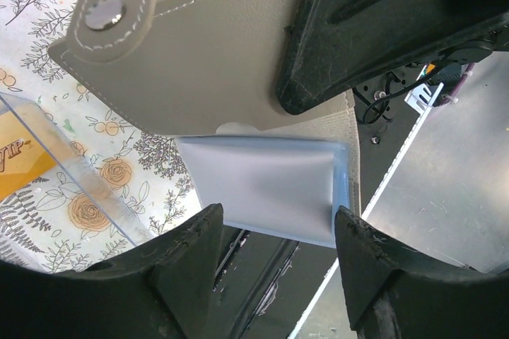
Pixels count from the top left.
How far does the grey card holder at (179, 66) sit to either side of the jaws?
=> About 36 mm left.
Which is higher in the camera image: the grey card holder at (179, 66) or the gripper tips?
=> In the camera image, the grey card holder at (179, 66) appears higher than the gripper tips.
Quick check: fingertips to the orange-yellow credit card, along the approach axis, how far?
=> Around 89 mm to go.
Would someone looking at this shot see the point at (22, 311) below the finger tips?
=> Yes.
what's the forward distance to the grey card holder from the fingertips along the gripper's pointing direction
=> 21 mm ahead.
